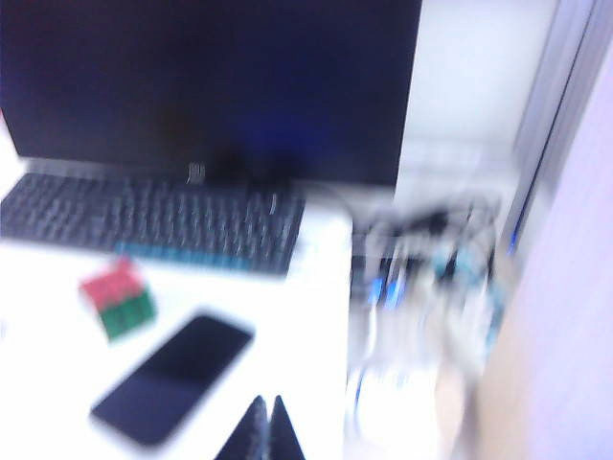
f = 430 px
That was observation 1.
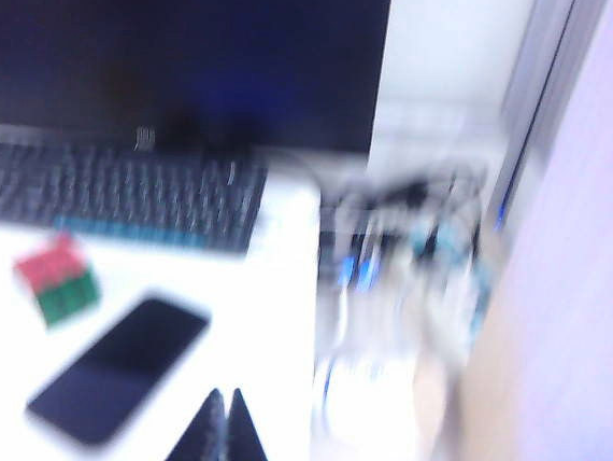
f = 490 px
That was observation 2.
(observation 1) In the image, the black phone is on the left.
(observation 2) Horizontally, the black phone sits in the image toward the left.
